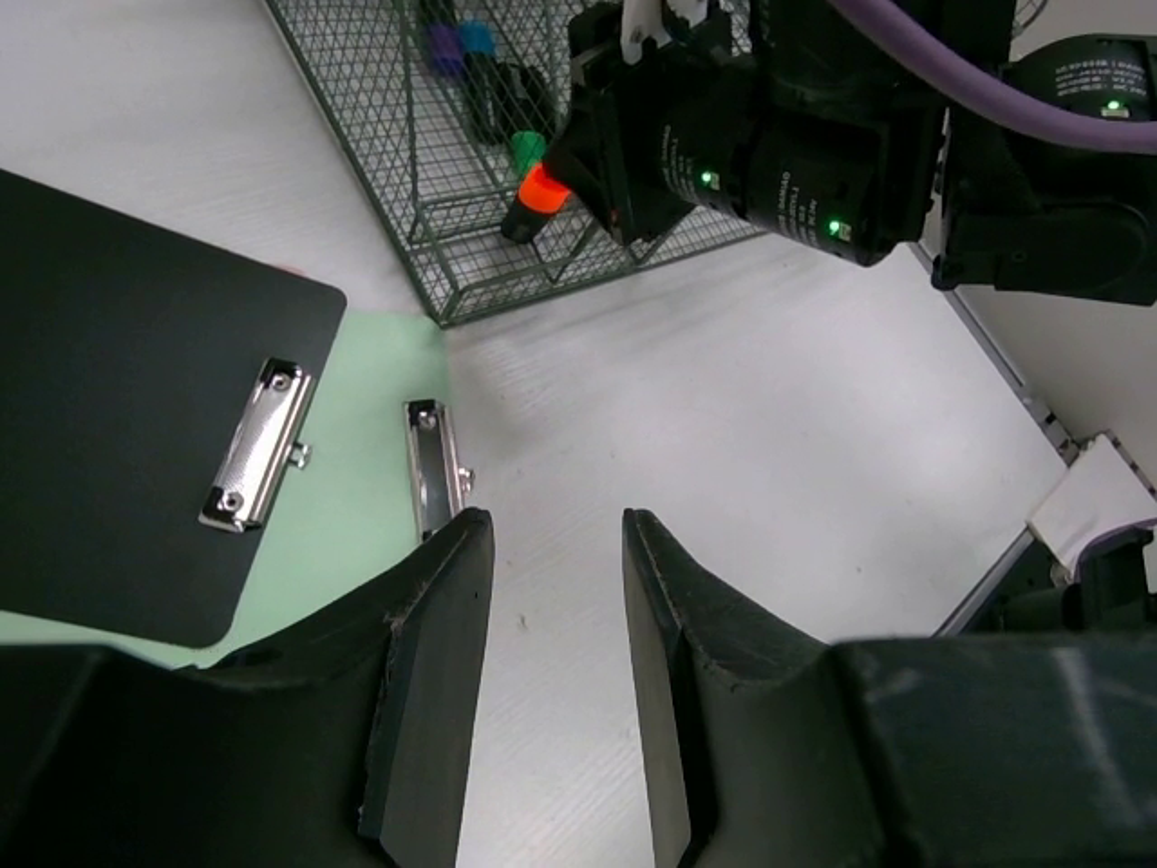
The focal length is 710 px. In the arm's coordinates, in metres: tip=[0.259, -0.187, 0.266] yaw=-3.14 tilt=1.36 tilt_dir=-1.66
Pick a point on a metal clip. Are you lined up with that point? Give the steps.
Metal clip: at (429, 471)
Going straight down, the gripper lands at: (378, 679)
Offset right in the image ≈ 0.014 m
Offset up in the image ≈ 0.116 m
Image right, in the arm's axes = (cos(yaw), sin(yaw)) = (cos(-3.14), sin(-3.14)) = (-1.000, -0.002)
Image up, in the arm's axes = (-sin(yaw), cos(yaw)) = (0.002, -1.000)
Move = offset right × image right + offset up × image up = 0.014 × (-1.000, -0.002) + 0.116 × (0.002, -1.000) = (-0.014, -0.116) m
Goal = tip + move = (0.259, -0.187) + (-0.014, -0.116) = (0.245, -0.303) m
Distance to move = √((-0.014)² + (-0.116)²) = 0.117 m
Lined up (within 0.02 m)? 0.117 ≥ 0.02, so no
